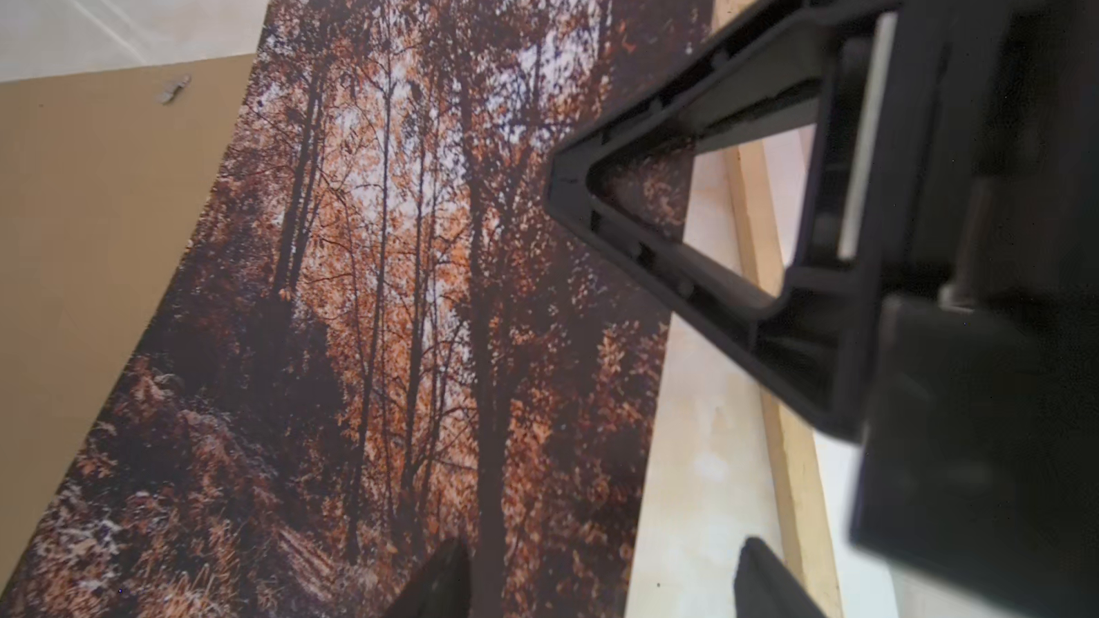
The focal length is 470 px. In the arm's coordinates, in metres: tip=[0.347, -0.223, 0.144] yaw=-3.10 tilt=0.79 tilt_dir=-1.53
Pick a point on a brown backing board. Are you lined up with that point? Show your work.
Brown backing board: pixel (98, 164)
Going straight down, the gripper lands at: (594, 555)
Error right in the picture ≈ -0.299 m
Error up in the picture ≈ 0.183 m
Picture right, in the arm's axes = (cos(yaw), sin(yaw)) = (cos(-3.10), sin(-3.10)) = (-0.999, -0.042)
Picture up, in the arm's axes = (-sin(yaw), cos(yaw)) = (0.042, -0.999)
Move = error right × picture right + error up × picture up = -0.299 × (-0.999, -0.042) + 0.183 × (0.042, -0.999) = (0.306, -0.170) m
Target = tip + move = (0.347, -0.223) + (0.306, -0.170) = (0.653, -0.393) m
Distance to move = √(0.306² + (-0.170)²) = 0.350 m
Lined up (within 0.02 m)? 0.350 ≥ 0.02, so no
